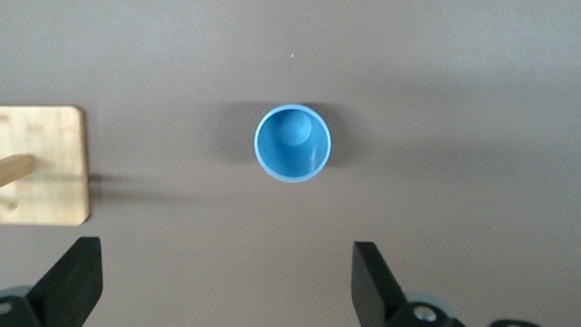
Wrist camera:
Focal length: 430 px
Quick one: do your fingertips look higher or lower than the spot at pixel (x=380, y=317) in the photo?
In the photo, the fingertips appear higher than the spot at pixel (x=380, y=317).
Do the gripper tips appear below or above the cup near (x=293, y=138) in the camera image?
The gripper tips appear below the cup near (x=293, y=138) in the camera image.
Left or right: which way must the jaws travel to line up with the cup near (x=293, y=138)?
Should be right.
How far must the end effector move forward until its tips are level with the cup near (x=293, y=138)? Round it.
Approx. 0.37 m.
